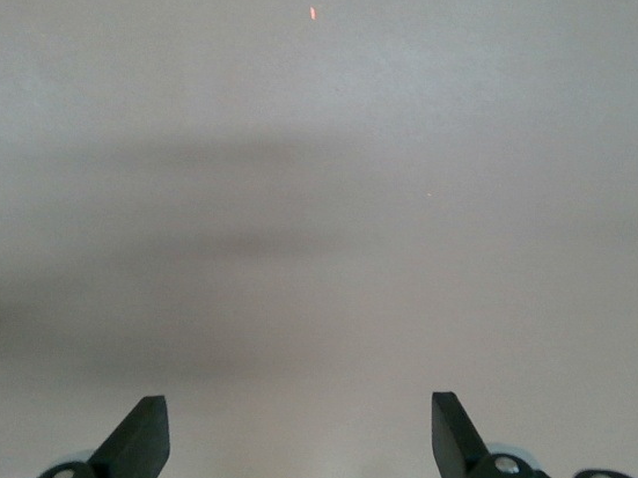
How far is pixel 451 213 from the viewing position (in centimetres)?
51.7

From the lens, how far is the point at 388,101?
0.483m

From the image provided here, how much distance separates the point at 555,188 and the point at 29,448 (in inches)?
29.71

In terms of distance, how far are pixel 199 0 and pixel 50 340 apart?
444 mm

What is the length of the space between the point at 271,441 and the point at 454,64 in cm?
52.3

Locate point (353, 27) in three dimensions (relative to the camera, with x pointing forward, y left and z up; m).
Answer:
(0.463, -0.036, 0.221)

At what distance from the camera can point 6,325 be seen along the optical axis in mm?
562

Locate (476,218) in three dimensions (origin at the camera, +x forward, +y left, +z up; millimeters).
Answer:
(518, -184, 24)

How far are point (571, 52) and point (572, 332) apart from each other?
0.335 metres

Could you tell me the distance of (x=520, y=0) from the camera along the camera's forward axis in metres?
0.454

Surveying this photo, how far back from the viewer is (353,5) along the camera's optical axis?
45.7cm

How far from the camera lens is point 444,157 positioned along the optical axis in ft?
1.638

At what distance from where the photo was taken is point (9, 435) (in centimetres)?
60.6

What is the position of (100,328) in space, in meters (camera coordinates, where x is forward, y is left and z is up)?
(0.561, 0.272, -0.111)

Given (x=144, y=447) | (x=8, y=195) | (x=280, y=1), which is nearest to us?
(x=144, y=447)

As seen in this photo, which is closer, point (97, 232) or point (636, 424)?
point (97, 232)

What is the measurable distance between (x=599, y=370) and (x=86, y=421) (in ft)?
2.232

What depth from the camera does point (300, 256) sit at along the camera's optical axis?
0.533m

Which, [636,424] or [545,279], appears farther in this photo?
[636,424]

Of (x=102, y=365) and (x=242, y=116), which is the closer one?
(x=242, y=116)

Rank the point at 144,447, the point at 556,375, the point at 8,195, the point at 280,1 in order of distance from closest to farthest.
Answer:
the point at 144,447, the point at 280,1, the point at 8,195, the point at 556,375

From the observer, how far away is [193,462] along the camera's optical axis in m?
0.617

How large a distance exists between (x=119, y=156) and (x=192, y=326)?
0.219 meters
